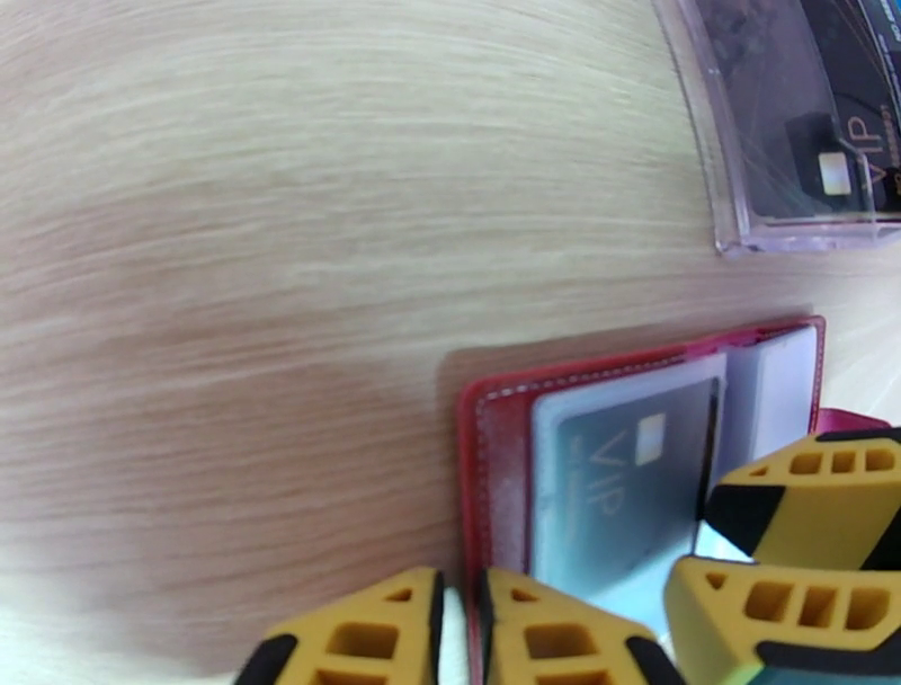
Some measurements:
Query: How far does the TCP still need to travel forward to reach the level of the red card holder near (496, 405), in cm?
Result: 1.6 centimeters
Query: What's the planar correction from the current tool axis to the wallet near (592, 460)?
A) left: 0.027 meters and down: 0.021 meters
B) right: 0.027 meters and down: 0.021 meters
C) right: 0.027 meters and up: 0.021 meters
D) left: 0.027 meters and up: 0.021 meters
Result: C) right: 0.027 meters and up: 0.021 meters
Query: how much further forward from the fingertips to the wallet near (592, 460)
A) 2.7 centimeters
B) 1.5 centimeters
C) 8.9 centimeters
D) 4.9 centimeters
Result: B) 1.5 centimeters
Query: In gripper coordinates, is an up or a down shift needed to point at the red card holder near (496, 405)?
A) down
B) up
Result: B) up
